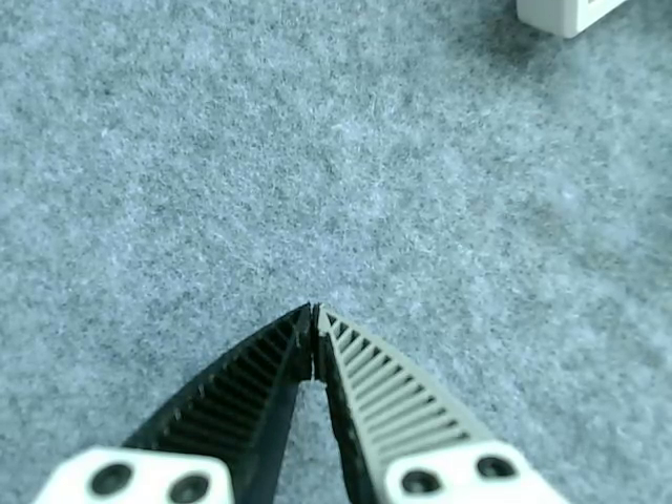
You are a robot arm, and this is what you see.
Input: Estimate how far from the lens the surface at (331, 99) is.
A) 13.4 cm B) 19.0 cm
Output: A
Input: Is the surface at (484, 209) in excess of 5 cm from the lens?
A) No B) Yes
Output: B
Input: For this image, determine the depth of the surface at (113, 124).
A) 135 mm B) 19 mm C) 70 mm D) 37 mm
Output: A
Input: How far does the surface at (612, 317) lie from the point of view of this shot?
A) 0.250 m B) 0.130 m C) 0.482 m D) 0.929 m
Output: B
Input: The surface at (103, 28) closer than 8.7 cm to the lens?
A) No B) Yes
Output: A
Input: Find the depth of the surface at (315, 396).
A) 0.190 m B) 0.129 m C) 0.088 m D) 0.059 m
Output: B
